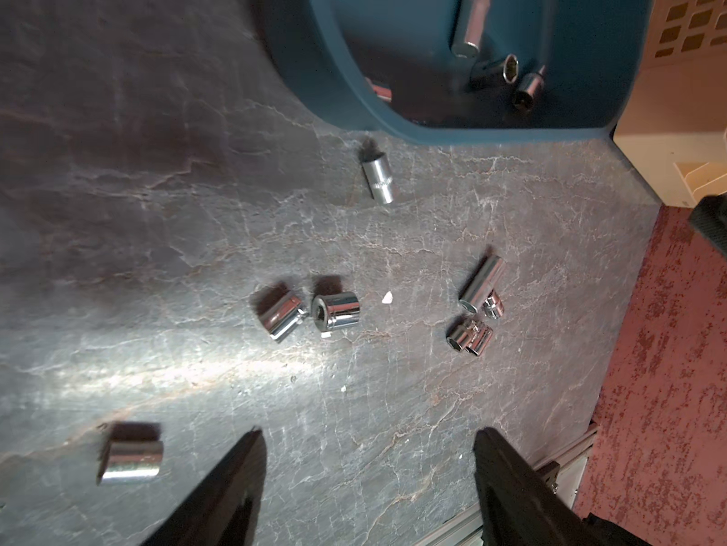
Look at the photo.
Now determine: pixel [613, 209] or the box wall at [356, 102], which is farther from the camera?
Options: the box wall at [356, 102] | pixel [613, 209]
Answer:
pixel [613, 209]
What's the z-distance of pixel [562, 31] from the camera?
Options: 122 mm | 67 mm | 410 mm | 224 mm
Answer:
224 mm
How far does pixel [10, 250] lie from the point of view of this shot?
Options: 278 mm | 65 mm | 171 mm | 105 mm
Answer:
105 mm
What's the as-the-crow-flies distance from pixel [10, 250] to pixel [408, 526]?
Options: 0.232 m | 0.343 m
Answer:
0.343 m
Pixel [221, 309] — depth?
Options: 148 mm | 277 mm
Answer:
148 mm
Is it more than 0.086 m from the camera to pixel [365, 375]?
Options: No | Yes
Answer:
Yes
